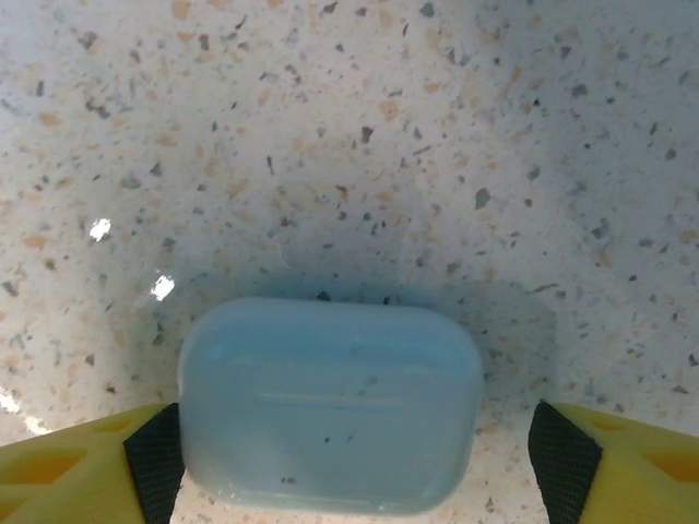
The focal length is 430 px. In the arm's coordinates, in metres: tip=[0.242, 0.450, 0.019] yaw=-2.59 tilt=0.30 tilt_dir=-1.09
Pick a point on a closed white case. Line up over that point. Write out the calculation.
Closed white case: pixel (328, 404)
Going straight down, the gripper lands at: (357, 425)
Gap right in the picture: about -0.006 m
Gap up in the picture: about 0.012 m
Picture right, in the arm's axes = (cos(yaw), sin(yaw)) = (cos(-2.59), sin(-2.59)) = (-0.852, -0.524)
Picture up, in the arm's axes = (-sin(yaw), cos(yaw)) = (0.524, -0.852)
Move = gap right * picture right + gap up * picture up = -0.006 * (-0.852, -0.524) + 0.012 * (0.524, -0.852) = (0.011, -0.007) m
New position = tip + move = (0.242, 0.450) + (0.011, -0.007) = (0.253, 0.443) m
Length of the move = sqrt(0.011^2 + (-0.007)^2) = 0.013 m
Lined up before moving (within 0.02 m)? 0.013 < 0.02, so yes
